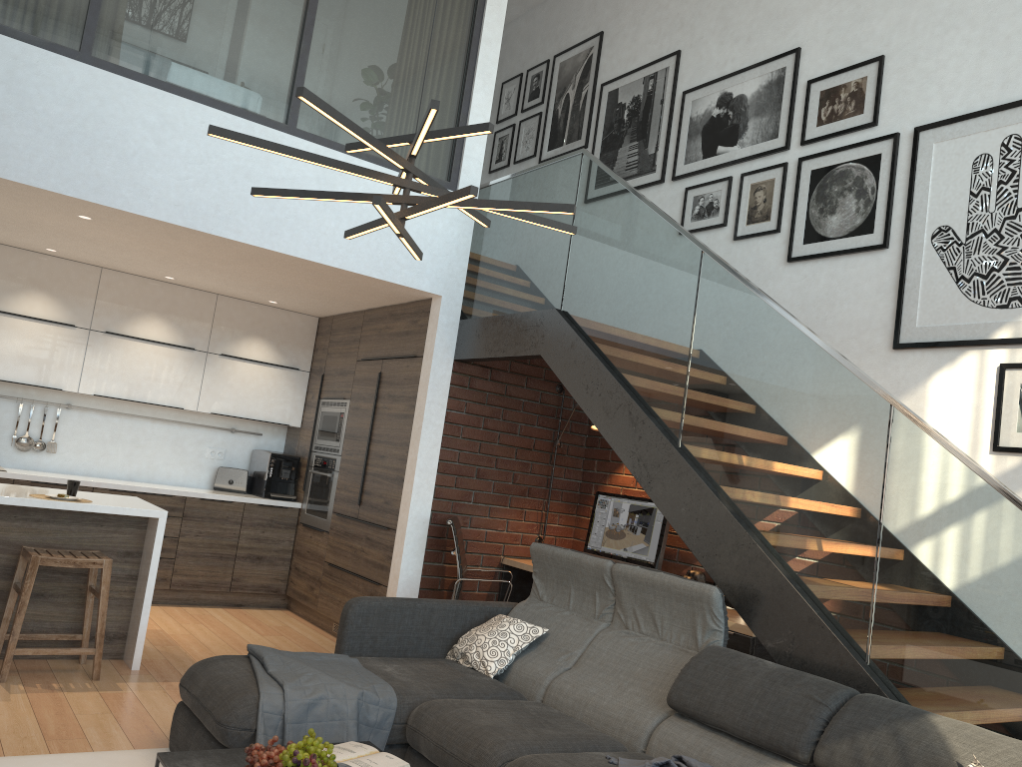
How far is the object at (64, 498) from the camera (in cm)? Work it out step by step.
Endpoints: (29, 494), (91, 501)
Physical size: about 33.3 cm
Size in pixels = sqrt((91 - 29)^2 + (501 - 494)^2) = 62 px
Focal length: about 890 px
Distance from the camera = focal length * physical size / size in pixels = 890 * 33.3 / 62 = 478.0 cm
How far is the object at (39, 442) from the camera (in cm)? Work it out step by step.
Endpoints: (34, 403), (28, 451)
Physical size: about 35.9 cm
Size in pixels = sqrt((34 - 28)^2 + (451 - 403)^2) = 48 px
Distance from the camera = focal length * physical size / size in pixels = 890 * 35.9 / 48 = 665.6 cm
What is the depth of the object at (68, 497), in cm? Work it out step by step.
Endpoints: (55, 496), (85, 499)
Physical size: about 16.0 cm
Size in pixels = sqrt((85 - 55)^2 + (499 - 496)^2) = 30 px
Distance from the camera = focal length * physical size / size in pixels = 890 * 16.0 / 30 = 474.7 cm
